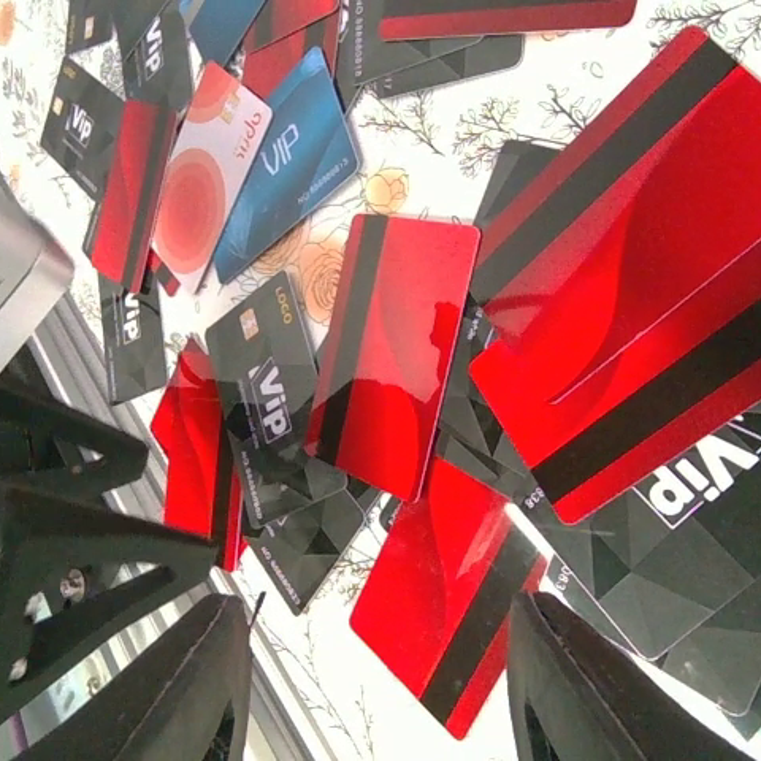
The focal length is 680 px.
Between the black Vip card at <260, 352> and the glossy red card at <387, 352>, the one closer to the camera is the glossy red card.
The real-world length of the glossy red card at <387, 352> comes to approximately 3 inches.
